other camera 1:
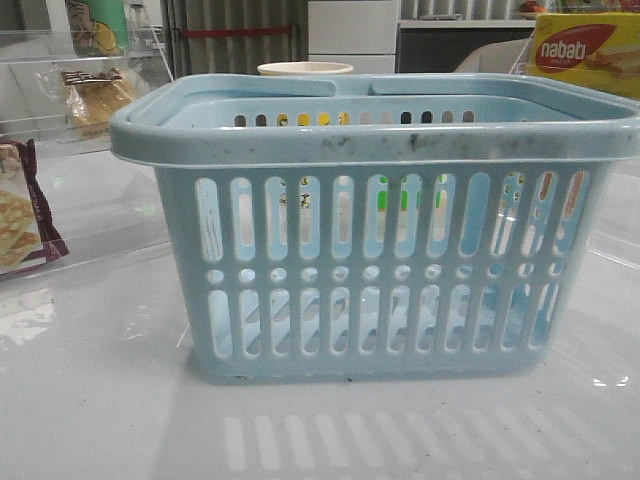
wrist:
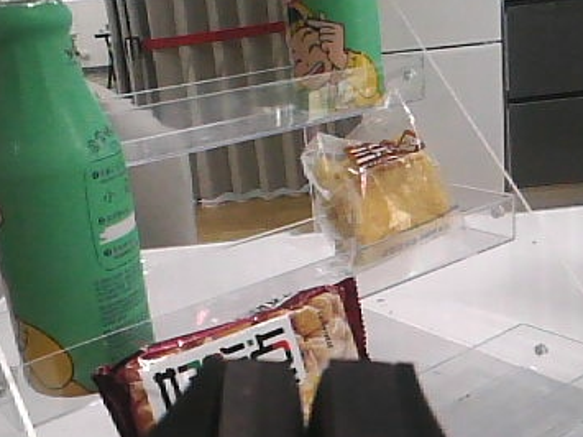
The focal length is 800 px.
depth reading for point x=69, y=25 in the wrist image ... 36.6 centimeters
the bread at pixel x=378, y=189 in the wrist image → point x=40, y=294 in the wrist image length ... 21.5 centimeters
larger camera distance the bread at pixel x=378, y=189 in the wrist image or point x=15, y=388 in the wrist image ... The bread at pixel x=378, y=189 in the wrist image
